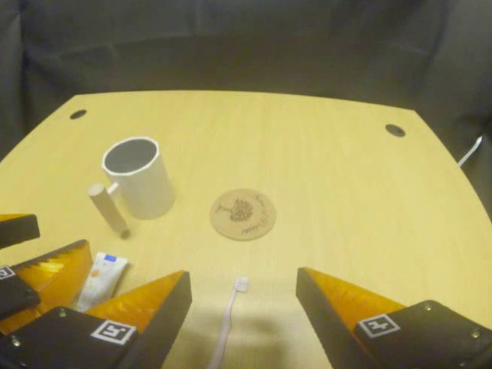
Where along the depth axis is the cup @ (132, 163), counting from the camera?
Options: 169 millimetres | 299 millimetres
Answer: 299 millimetres
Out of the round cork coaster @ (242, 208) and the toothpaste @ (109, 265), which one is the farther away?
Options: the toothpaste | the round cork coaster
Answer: the round cork coaster
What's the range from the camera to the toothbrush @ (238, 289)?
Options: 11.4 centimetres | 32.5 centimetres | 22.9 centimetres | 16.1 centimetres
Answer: 22.9 centimetres
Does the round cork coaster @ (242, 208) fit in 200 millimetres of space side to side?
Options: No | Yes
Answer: Yes
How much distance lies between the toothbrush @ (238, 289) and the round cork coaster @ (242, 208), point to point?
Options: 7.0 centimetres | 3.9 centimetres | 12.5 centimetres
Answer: 12.5 centimetres
